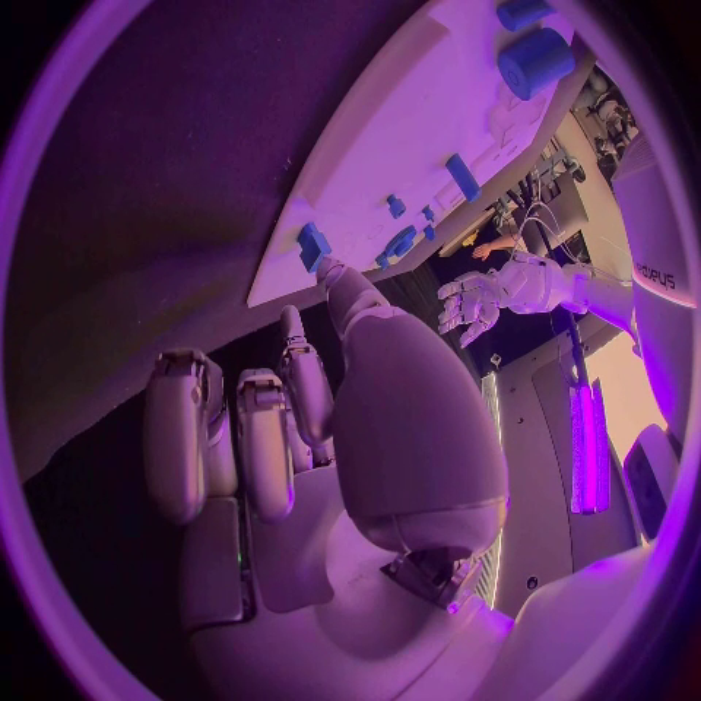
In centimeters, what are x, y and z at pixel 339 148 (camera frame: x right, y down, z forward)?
(-0.3, -8.1, 8.0)

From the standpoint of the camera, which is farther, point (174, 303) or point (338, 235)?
point (338, 235)

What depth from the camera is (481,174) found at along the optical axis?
21.0cm

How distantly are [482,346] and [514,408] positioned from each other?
3.216 ft

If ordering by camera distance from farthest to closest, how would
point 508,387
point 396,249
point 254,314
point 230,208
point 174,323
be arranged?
point 508,387 → point 396,249 → point 254,314 → point 174,323 → point 230,208

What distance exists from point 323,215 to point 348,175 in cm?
4.4

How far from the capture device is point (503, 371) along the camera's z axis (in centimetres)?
229.4

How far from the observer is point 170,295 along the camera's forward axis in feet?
0.319

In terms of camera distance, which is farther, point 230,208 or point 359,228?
point 359,228

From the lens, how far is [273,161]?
0.079 metres

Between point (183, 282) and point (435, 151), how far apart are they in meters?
0.193

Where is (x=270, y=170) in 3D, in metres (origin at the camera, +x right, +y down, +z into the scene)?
(-0.039, -0.075, 0.083)

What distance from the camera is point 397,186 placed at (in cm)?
13.6

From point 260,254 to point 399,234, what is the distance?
8.55 inches

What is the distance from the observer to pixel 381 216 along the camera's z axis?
171 millimetres

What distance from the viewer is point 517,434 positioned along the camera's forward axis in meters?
1.418

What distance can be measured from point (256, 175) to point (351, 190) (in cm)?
5.7

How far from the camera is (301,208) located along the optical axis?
114 millimetres

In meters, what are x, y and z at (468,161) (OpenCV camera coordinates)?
(0.155, -0.190, 0.176)

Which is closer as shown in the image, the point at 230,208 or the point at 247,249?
the point at 230,208

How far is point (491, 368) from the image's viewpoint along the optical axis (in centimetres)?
247.3

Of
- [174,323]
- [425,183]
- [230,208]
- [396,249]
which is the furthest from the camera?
[396,249]

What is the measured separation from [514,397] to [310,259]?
264.0cm
